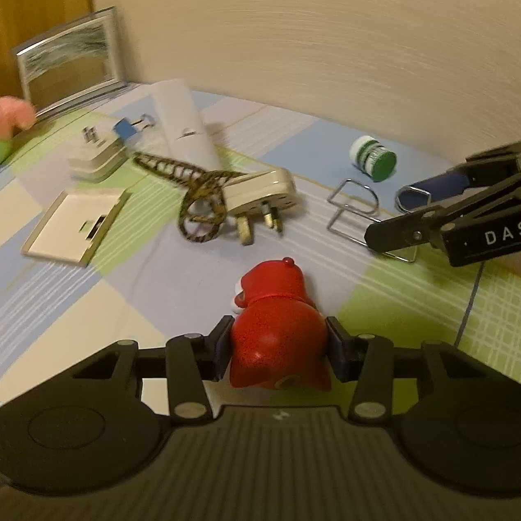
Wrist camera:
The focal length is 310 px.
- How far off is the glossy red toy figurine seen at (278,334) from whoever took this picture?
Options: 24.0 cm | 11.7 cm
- 11.7 cm
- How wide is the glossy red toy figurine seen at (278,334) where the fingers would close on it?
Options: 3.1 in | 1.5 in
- 1.5 in
